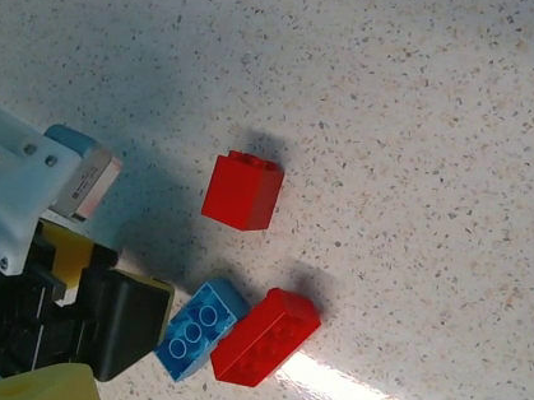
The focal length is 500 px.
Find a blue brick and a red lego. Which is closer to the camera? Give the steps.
Blue brick: pixel (213, 311), depth ≈ 31.8 cm
Red lego: pixel (284, 319), depth ≈ 28.7 cm
Compare the depths: 28.7 < 31.8
Closer to the camera: red lego
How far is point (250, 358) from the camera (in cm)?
29.5
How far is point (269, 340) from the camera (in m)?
0.292
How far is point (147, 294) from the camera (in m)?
0.278
